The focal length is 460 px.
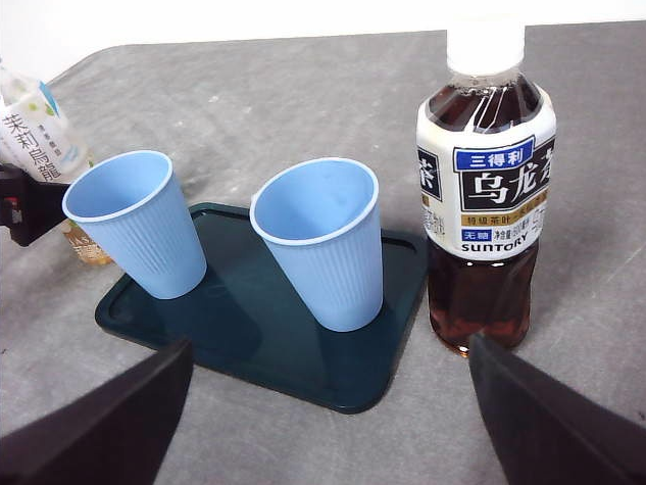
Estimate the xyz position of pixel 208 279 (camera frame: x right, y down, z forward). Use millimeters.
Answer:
(-99, 32, 401)

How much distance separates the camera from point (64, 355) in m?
0.380

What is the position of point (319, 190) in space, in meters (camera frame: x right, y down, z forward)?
(-0.002, -0.036, 0.320)

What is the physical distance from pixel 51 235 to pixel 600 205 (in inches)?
21.05

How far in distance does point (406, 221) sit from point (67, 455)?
356mm

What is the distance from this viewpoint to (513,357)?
0.105 m

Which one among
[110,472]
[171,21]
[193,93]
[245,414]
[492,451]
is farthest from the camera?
[171,21]

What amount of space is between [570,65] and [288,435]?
0.506 meters

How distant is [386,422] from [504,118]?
0.640ft

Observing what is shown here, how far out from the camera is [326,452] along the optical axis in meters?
0.284

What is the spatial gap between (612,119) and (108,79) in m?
0.745

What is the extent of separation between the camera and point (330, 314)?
31.9 cm

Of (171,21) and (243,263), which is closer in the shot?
(243,263)

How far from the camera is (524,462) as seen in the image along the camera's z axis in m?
0.094

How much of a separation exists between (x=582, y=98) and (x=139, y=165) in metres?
0.440

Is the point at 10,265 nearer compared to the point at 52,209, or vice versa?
the point at 52,209

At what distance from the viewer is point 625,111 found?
0.450 m

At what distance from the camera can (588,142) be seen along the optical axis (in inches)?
16.97

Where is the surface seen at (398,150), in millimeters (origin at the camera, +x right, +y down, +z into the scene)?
(79, -97, 482)

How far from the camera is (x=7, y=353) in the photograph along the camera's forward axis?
393 mm

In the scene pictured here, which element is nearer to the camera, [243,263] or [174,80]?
[243,263]

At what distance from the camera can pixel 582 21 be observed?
590 mm

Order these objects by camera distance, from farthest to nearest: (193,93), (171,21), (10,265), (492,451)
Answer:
1. (171,21)
2. (193,93)
3. (10,265)
4. (492,451)
